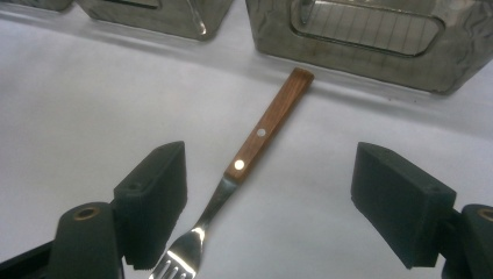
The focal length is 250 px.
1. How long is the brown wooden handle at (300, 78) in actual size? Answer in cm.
9.6 centimeters.
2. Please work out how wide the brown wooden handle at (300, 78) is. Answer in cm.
1.4 centimeters.
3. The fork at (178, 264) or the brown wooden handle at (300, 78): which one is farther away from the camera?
The brown wooden handle.
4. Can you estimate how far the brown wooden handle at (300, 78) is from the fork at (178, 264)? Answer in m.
0.153 meters.
